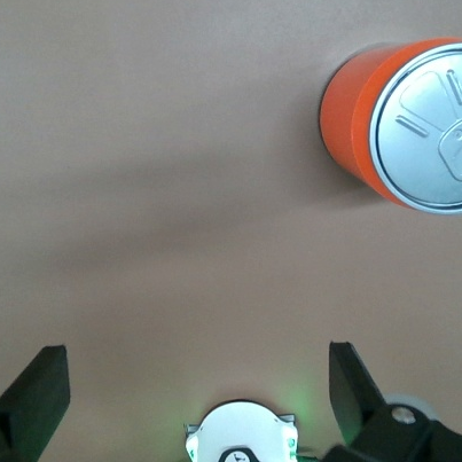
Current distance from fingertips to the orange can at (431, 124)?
Around 34.5 centimetres to the orange can at (431, 124).
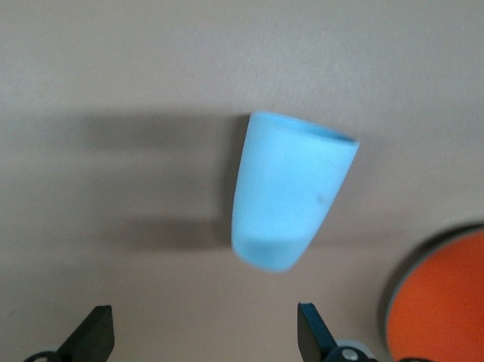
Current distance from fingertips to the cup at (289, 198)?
Around 8.8 centimetres to the cup at (289, 198).
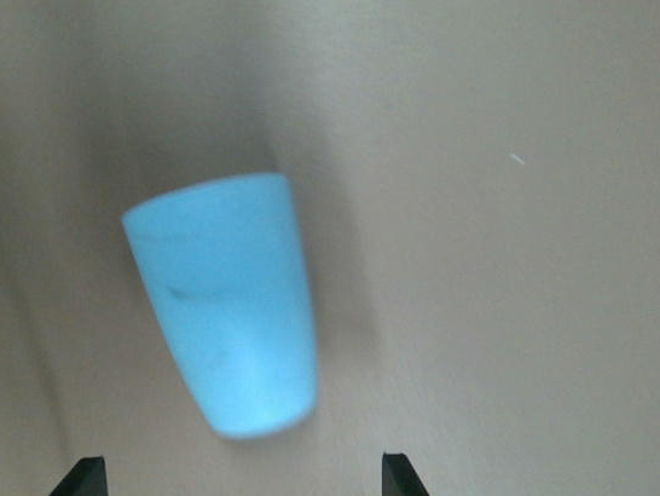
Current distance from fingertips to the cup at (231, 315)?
Around 5.3 centimetres to the cup at (231, 315).
